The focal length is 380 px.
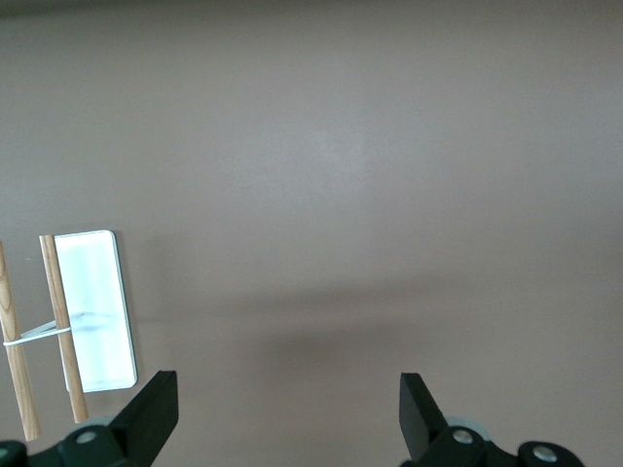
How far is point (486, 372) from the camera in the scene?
0.56 m

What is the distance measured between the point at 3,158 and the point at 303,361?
533 millimetres

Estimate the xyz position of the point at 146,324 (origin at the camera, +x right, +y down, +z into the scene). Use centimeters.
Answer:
(-25.5, 13.2, 56.9)

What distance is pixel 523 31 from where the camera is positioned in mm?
508

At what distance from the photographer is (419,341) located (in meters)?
0.56

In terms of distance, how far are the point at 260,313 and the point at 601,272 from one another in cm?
50.0

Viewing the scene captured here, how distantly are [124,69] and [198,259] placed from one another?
288 millimetres

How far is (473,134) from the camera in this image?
52.5cm

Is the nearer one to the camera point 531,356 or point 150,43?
point 150,43

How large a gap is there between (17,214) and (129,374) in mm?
292

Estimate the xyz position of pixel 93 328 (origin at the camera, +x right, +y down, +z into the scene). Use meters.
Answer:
(-0.335, 0.138, 0.569)

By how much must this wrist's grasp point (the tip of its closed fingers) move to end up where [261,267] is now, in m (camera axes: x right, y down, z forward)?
(-0.068, -0.019, 0.390)

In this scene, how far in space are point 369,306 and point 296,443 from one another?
0.24 meters

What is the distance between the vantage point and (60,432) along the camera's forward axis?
592mm

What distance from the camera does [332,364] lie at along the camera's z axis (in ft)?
1.86

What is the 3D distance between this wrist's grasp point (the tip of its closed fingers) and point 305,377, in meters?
0.43

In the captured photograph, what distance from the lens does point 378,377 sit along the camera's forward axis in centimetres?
56.8

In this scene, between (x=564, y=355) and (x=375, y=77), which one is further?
(x=564, y=355)

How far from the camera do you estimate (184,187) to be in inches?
21.44

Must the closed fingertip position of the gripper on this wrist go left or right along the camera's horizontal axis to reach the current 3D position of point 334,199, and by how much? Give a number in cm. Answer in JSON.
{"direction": "right", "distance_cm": 3.9}

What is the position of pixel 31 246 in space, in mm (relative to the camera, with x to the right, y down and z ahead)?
(-424, 13, 561)

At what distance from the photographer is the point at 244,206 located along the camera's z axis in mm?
545

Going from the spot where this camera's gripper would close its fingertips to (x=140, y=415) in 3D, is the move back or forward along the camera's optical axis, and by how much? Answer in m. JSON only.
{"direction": "back", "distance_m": 0.046}

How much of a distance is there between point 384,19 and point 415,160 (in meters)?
0.19
